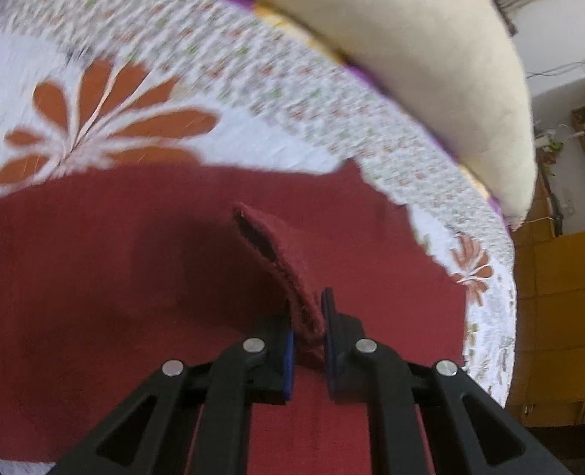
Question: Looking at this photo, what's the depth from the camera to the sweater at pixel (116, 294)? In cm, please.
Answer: 12.3 cm

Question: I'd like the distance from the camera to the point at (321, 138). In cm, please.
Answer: 25.7 cm

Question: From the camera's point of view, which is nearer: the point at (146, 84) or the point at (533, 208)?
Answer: the point at (146, 84)

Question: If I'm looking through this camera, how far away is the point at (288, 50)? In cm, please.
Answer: 25.0 cm

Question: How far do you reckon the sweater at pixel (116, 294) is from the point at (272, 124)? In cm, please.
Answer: 18.8 cm

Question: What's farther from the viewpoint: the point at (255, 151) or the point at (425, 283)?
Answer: the point at (425, 283)

